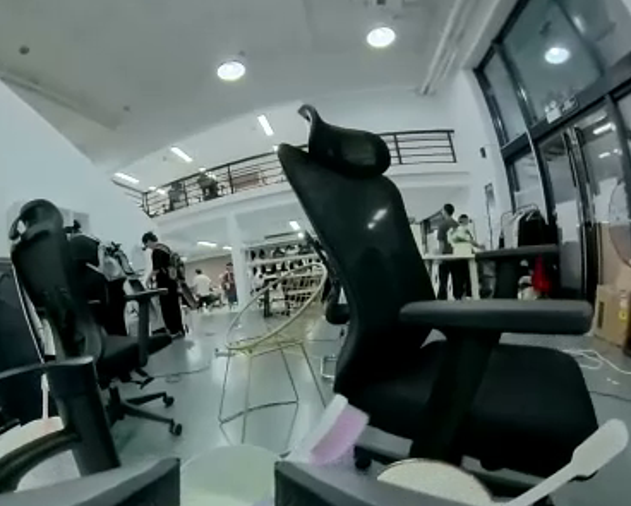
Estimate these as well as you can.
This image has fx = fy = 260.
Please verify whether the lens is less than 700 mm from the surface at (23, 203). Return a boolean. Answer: False
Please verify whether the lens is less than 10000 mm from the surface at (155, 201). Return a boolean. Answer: True
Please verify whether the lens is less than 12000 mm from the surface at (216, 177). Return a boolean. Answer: True
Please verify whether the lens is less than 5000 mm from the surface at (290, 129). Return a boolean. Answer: False
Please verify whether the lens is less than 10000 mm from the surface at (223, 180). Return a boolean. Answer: True
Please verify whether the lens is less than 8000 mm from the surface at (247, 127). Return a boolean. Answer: True
